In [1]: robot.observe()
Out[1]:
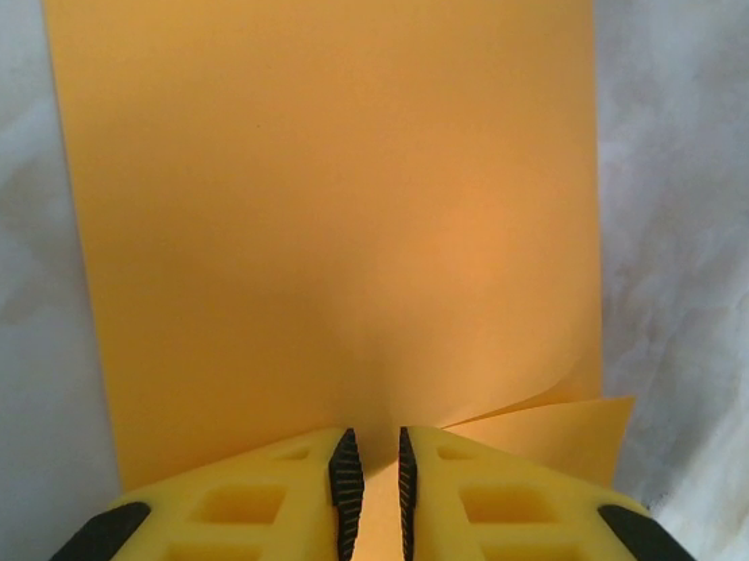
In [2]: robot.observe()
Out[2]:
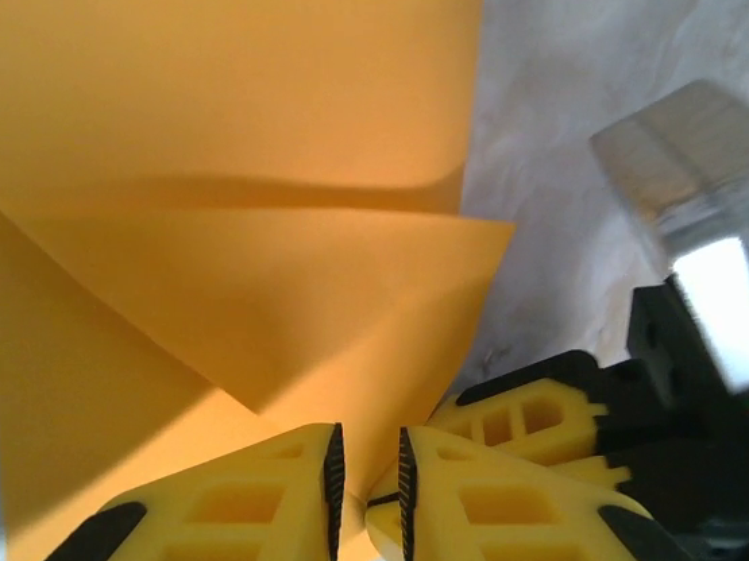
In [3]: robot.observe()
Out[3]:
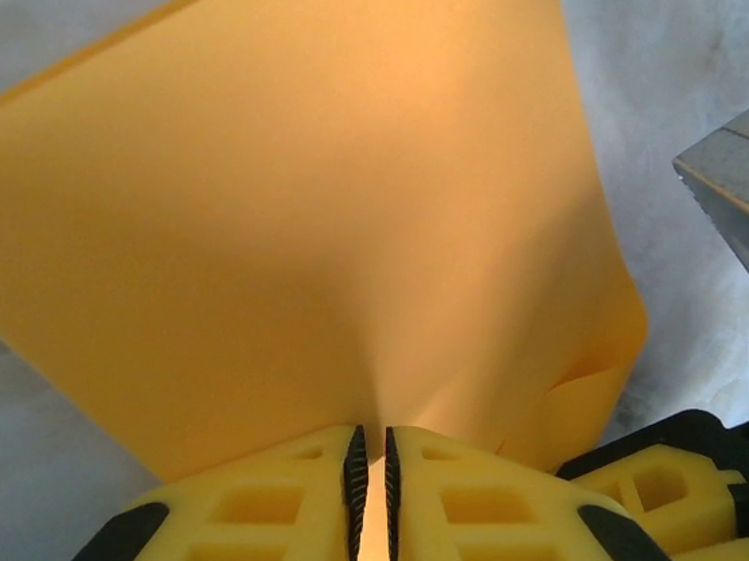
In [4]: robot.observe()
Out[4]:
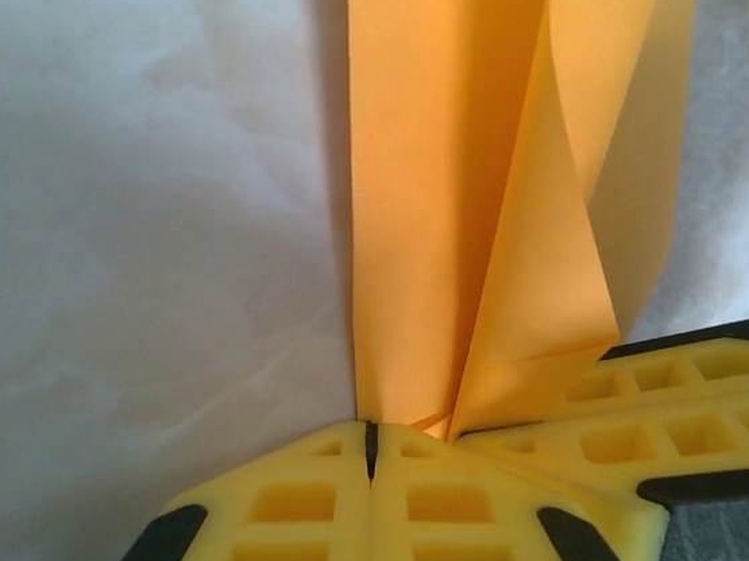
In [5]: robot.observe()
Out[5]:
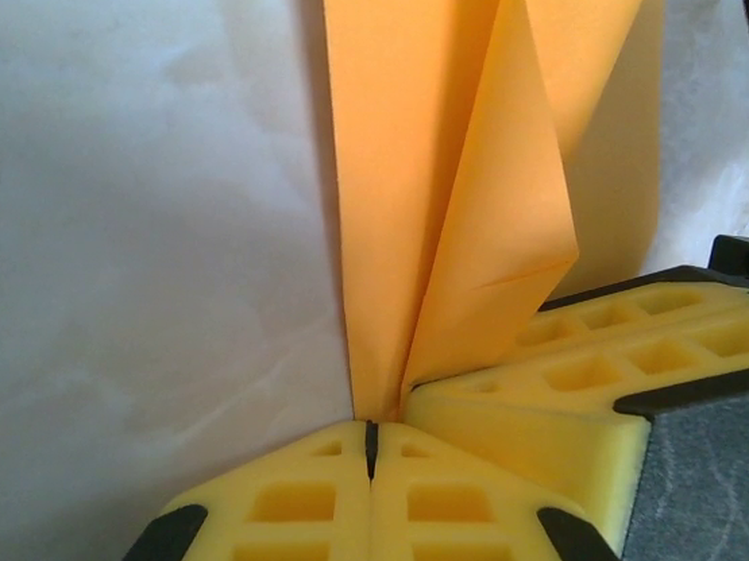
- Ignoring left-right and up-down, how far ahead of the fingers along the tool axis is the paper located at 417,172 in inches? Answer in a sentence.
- The gripper's remaining advance to be level with the paper located at 417,172 is 0.3in.
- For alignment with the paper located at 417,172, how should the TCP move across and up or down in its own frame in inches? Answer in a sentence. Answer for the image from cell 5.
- Depth aside, aligning with the paper located at 417,172 needs a move of 0.3in right and 1.9in up.
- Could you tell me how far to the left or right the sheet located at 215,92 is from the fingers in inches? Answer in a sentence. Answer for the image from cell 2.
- The lateral shift required before the jaws line up with the sheet located at 215,92 is 1.1in left.
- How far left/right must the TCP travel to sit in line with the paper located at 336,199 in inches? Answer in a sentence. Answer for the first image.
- Measured sideways from the fingers, the position of the paper located at 336,199 is 0.2in left.
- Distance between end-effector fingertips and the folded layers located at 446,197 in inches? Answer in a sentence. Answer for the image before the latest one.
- The folded layers located at 446,197 are located 1.8in from the end effector's fingertips.
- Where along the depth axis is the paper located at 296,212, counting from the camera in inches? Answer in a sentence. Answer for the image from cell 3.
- The depth of the paper located at 296,212 is 2.9in.
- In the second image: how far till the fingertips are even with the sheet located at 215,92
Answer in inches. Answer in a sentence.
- Along where the gripper points, the separation between its tips and the sheet located at 215,92 is 1.0in.
